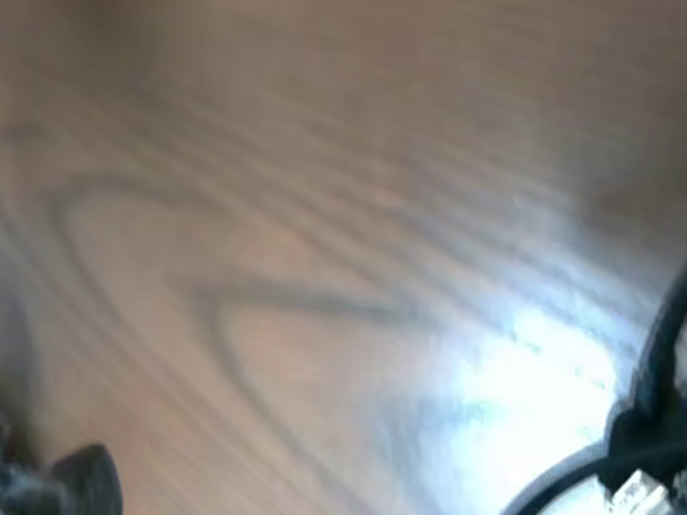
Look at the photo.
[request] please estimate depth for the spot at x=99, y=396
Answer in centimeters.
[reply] 30.3 centimetres.
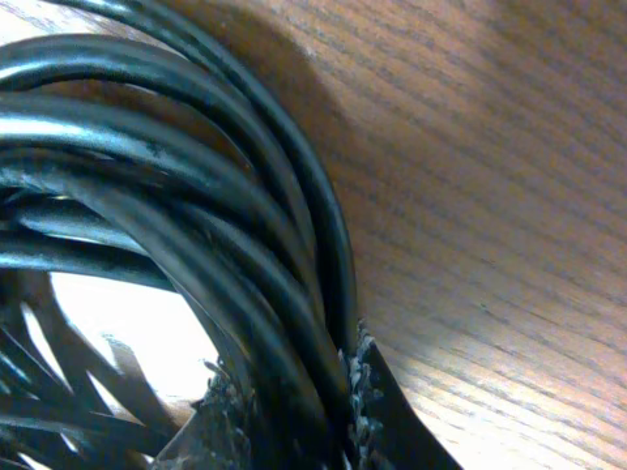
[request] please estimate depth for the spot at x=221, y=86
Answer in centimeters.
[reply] 7.3 centimetres.
